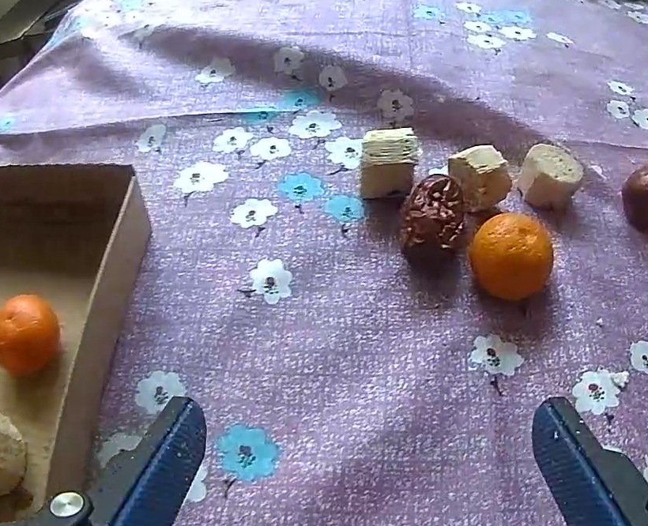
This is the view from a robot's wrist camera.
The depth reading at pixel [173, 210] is 235 millimetres.
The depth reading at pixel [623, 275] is 195 millimetres.
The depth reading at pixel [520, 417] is 163 millimetres.
